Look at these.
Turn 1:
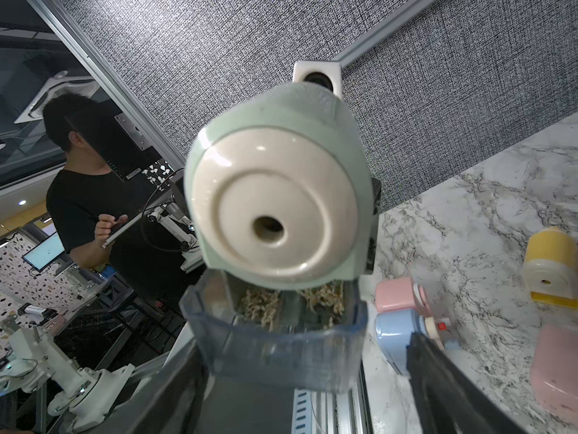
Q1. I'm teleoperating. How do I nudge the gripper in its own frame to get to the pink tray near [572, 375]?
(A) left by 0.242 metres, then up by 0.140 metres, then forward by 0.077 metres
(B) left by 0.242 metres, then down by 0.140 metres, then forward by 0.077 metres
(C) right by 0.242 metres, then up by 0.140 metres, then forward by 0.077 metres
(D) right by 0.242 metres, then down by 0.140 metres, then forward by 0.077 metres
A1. D

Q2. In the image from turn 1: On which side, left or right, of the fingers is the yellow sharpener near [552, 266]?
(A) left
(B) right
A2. B

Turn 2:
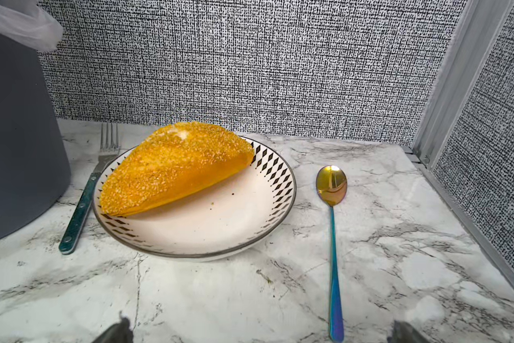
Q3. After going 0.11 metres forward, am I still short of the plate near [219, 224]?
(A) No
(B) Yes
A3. B

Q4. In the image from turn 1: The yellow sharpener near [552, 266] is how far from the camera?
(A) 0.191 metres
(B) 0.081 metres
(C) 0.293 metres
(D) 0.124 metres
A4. C

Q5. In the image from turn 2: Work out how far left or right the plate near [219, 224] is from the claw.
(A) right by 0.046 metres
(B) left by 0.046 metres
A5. B

